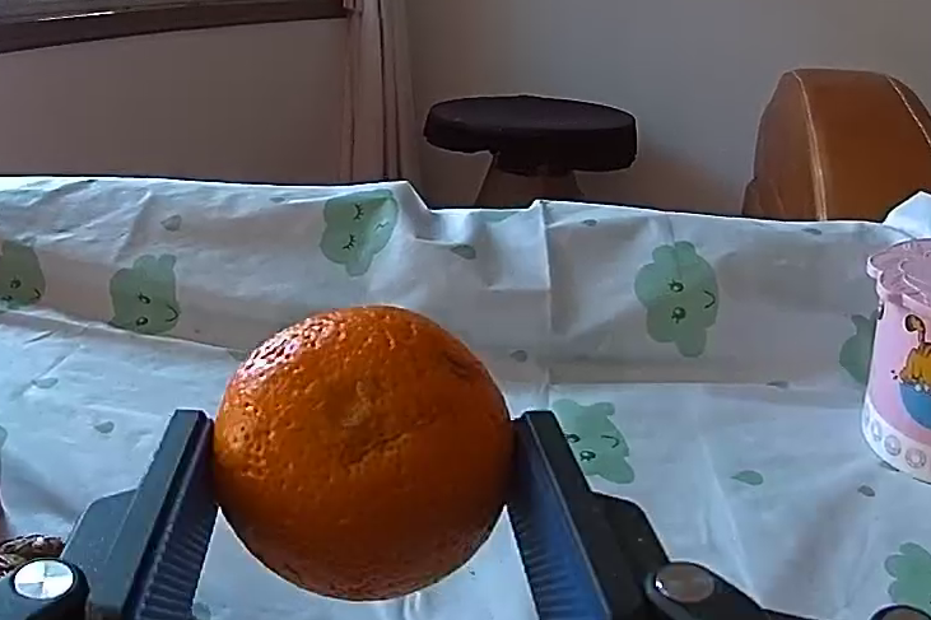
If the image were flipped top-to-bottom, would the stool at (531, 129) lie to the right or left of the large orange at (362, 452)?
right
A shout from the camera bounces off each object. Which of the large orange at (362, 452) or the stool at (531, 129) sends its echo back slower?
the stool
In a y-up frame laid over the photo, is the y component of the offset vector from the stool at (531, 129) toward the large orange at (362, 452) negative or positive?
negative
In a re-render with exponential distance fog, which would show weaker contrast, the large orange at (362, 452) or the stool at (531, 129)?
the stool
